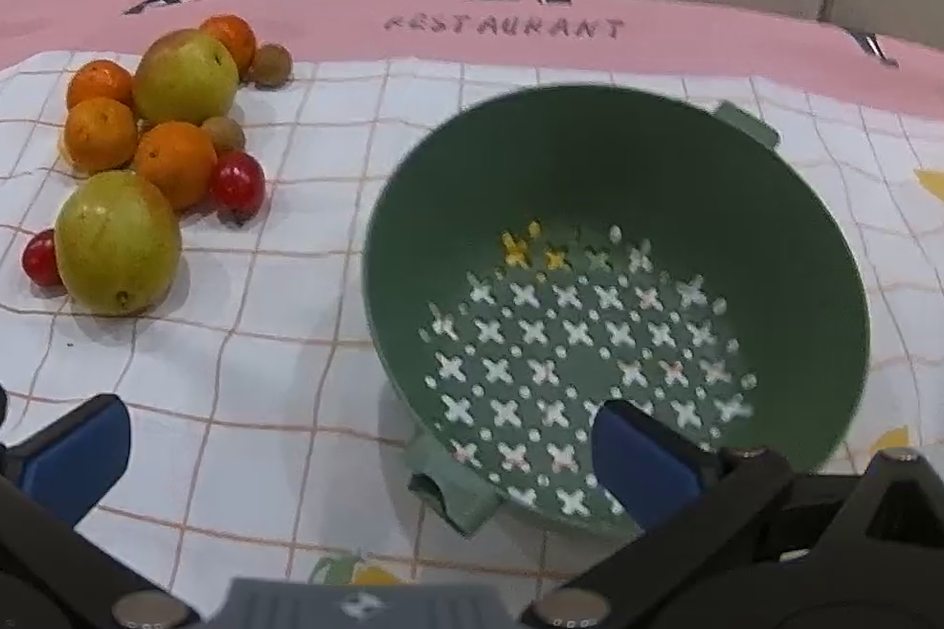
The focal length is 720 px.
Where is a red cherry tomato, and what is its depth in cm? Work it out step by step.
Position in the image: (238, 182)
Edge pixels: (218, 164), (261, 206)
Span in pixels = sqrt((261 - 218)^2 + (206 - 164)^2) = 60 px
Actual span: about 3.2 cm
Distance from the camera = focal length * actual span / span in pixels = 720 * 3.2 / 60 = 38.4 cm
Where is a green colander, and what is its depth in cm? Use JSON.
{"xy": [568, 247], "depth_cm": 34.7}
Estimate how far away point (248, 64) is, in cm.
46.1
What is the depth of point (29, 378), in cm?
32.4
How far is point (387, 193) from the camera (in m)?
0.267
